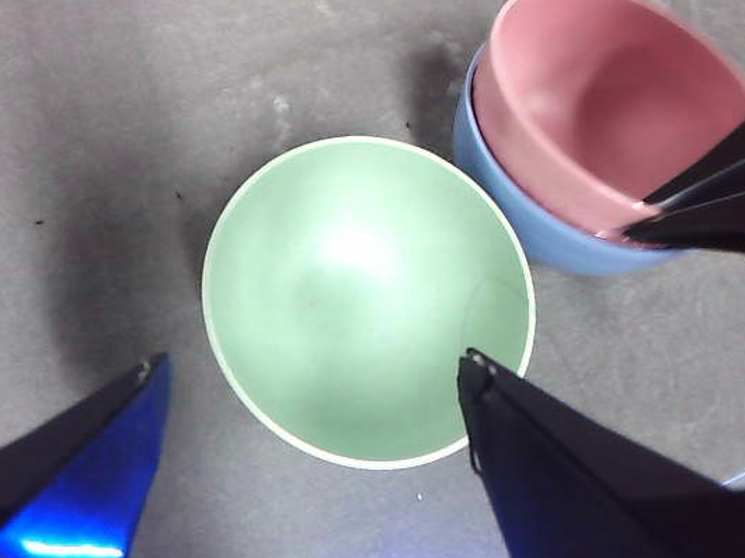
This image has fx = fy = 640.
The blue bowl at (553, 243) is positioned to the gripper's right.
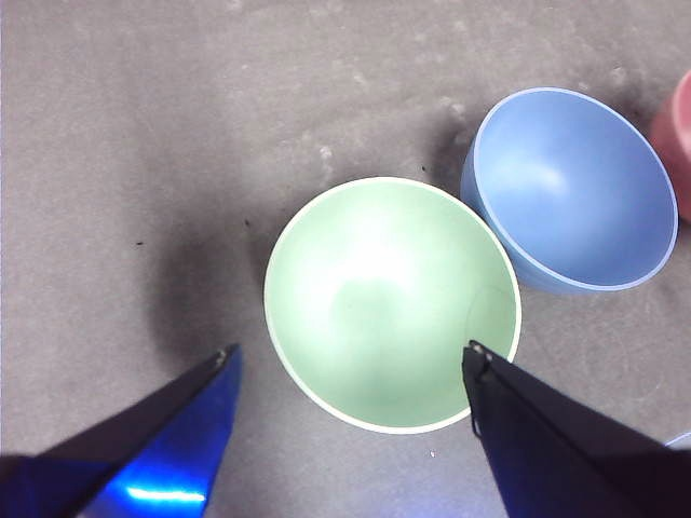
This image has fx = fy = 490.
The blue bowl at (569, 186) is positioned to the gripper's right.
